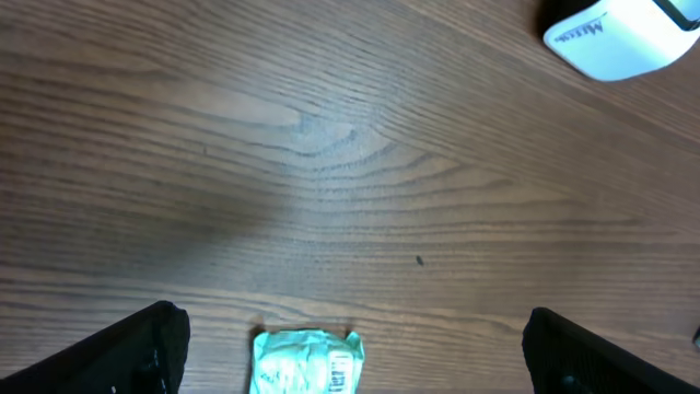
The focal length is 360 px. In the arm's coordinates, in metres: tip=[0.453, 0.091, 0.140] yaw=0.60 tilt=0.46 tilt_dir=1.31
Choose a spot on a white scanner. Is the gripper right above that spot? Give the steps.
White scanner: at (623, 37)
Going straight down, the gripper lands at: (270, 214)
Error right in the picture ≈ 0.239 m
Error up in the picture ≈ 0.123 m
Picture right, in the arm's axes = (cos(yaw), sin(yaw)) = (cos(0.60), sin(0.60)) = (0.825, 0.565)
Picture up, in the arm's axes = (-sin(yaw), cos(yaw)) = (-0.565, 0.825)
Move = error right × picture right + error up × picture up = 0.239 × (0.825, 0.565) + 0.123 × (-0.565, 0.825) = (0.128, 0.237) m
Goal = tip + move = (0.453, 0.091) + (0.128, 0.237) = (0.581, 0.328) m
Distance to move = √(0.128² + 0.237²) = 0.269 m
Lined up (within 0.02 m)? 0.269 ≥ 0.02, so no
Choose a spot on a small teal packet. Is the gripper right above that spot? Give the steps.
Small teal packet: at (307, 361)
Going straight down, the gripper lands at: (270, 214)
Error right in the picture ≈ 0.020 m
Error up in the picture ≈ -0.097 m
Picture right, in the arm's axes = (cos(yaw), sin(yaw)) = (cos(0.60), sin(0.60)) = (0.825, 0.565)
Picture up, in the arm's axes = (-sin(yaw), cos(yaw)) = (-0.565, 0.825)
Move = error right × picture right + error up × picture up = 0.020 × (0.825, 0.565) + (-0.097) × (-0.565, 0.825) = (0.071, -0.069) m
Goal = tip + move = (0.453, 0.091) + (0.071, -0.069) = (0.524, 0.022) m
Distance to move = √(0.071² + (-0.069)²) = 0.099 m
Lined up (within 0.02 m)? 0.099 ≥ 0.02, so no
